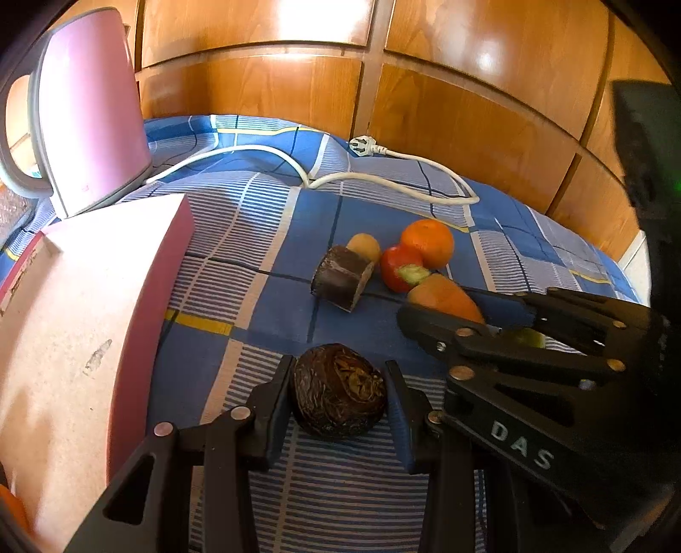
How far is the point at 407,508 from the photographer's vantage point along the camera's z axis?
8.2 cm

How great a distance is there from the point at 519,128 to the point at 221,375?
0.474m

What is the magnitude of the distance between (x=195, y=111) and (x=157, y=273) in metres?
0.352

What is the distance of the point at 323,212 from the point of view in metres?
0.194

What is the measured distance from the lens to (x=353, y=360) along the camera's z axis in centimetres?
10.5

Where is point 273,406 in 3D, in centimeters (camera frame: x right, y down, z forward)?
(-2.2, 3.7, 8.1)

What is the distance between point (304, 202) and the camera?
195 millimetres

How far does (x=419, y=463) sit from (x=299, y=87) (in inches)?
15.86

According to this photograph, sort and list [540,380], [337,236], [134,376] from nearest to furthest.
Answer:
1. [540,380]
2. [134,376]
3. [337,236]

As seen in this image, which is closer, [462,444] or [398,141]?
[462,444]

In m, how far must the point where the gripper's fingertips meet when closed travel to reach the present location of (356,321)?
0.028

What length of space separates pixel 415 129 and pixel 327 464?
1.291 feet

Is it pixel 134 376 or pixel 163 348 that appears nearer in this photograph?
pixel 134 376

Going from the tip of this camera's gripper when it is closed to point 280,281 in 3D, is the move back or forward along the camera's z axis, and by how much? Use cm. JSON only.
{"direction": "forward", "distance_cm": 2.6}

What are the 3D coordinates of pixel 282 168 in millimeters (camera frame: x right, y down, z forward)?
(-62, -143, 265)

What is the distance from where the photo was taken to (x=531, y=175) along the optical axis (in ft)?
1.046

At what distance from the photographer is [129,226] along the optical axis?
124 millimetres

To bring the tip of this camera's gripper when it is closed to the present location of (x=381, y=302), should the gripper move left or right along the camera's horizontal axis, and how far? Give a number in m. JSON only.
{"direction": "right", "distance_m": 0.027}

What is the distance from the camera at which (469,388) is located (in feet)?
0.211

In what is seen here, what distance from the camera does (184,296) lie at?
134mm

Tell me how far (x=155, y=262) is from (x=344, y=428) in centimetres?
11.7

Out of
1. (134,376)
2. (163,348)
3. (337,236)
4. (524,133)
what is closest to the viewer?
(134,376)

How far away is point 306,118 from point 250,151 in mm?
100

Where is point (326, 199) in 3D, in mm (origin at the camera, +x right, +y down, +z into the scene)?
(-10, -77, 200)

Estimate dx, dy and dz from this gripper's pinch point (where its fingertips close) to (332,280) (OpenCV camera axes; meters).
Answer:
(-0.003, -0.043, 0.004)

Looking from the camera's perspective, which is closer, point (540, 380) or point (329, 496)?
point (540, 380)

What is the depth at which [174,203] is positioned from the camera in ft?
0.460
